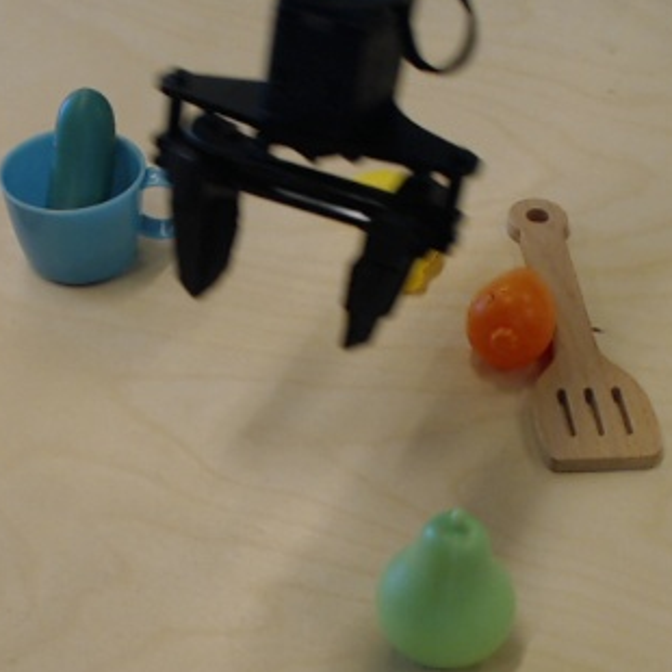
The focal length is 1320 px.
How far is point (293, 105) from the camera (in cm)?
38.3
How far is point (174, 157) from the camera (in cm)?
40.7
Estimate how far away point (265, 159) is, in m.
0.412
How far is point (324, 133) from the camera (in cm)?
38.4
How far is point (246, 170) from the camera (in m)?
0.410
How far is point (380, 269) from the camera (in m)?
0.399
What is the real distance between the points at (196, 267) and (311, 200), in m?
0.046
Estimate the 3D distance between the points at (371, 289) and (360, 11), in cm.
8.4
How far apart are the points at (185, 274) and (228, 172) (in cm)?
3.8
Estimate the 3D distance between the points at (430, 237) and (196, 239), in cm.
7.6
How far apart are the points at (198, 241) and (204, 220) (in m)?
0.009
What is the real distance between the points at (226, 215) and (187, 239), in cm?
1.9
